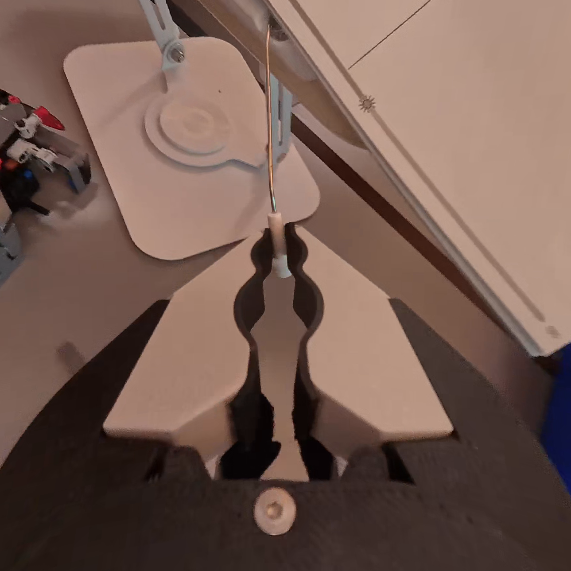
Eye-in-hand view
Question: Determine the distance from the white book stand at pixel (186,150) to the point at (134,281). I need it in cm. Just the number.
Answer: 12.1

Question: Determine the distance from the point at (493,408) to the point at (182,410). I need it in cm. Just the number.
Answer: 5.9

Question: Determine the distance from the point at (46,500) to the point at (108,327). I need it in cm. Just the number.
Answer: 20.4

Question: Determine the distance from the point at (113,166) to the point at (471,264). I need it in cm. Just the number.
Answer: 26.6

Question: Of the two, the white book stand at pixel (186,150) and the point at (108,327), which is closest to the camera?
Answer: point at (108,327)

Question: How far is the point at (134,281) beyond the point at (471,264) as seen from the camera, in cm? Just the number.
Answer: 11.7

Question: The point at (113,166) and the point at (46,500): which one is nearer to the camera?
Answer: point at (46,500)

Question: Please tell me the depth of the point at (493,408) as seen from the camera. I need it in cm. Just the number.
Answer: 7.0

